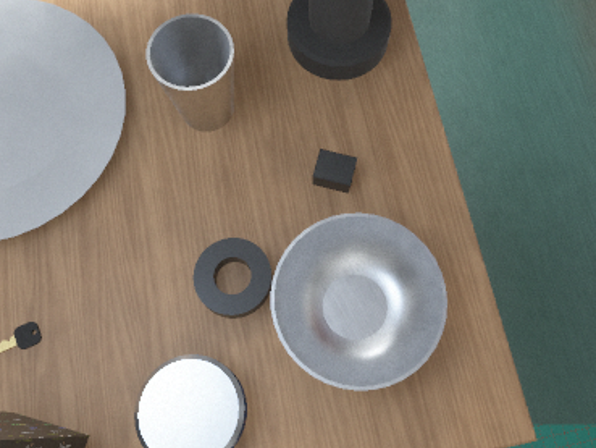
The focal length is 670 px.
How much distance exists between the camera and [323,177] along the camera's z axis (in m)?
0.597

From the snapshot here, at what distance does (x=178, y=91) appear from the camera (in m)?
0.535

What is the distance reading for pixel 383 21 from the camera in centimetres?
62.7

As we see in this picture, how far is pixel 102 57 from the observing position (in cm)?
64.0

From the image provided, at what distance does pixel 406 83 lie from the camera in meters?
0.647

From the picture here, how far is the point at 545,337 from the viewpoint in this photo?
784 mm

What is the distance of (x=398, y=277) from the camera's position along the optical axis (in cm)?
58.5

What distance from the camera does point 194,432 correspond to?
1.733ft
